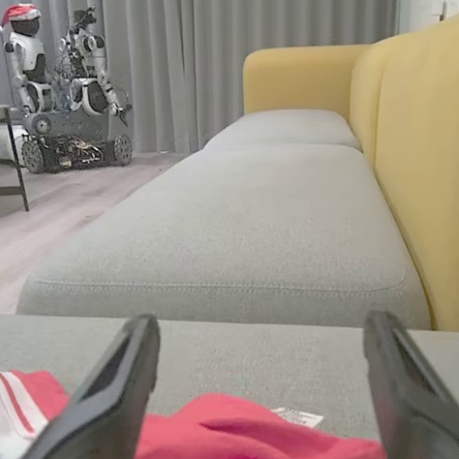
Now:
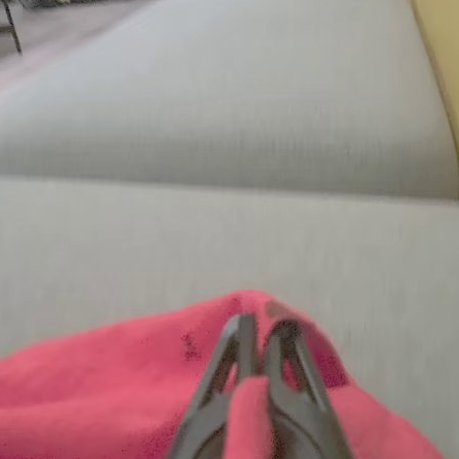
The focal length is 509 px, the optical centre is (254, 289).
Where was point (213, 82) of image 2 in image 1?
[225, 240]
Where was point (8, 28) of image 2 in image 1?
[18, 189]
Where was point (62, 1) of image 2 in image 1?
[65, 167]
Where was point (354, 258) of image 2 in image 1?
[359, 368]
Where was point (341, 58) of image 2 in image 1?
[325, 220]
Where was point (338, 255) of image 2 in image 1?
[347, 366]
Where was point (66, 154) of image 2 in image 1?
[104, 298]
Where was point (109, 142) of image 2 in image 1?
[141, 287]
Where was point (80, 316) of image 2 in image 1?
[165, 412]
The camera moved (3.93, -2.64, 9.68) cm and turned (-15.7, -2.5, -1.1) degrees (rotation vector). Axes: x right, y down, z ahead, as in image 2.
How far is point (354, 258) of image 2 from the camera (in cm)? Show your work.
Same point in image 1: (359, 368)
Lens distortion: small
Corrected for the turn = (359, 368) rotated by (15.7, 2.5, 1.1) degrees = (382, 230)
Shift in x = 382 − 354 = 28 px
Pixels from centre = 382 − 254 = 128 px
Depth = (focal length × move right − pixels from centre × move ahead) / shift = (509 × 3.93 − 128 × 9.68) / 28 = (2000.37 − 1239.04) / 28 = 761.33 / 28 = 27.2 cm
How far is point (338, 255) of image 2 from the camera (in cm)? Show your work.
Same point in image 1: (347, 366)
Lens distortion: small
Corrected for the turn = (347, 366) rotated by (15.7, 2.5, 1.1) degrees = (370, 228)
Shift in x = 370 − 338 = 32 px
Pixels from centre = 370 − 254 = 116 px
Depth = (focal length × move right − pixels from centre × move ahead) / shift = (509 × 3.93 − 116 × 9.68) / 32 = (2000.37 − 1122.88) / 32 = 877.49 / 32 = 27.4 cm
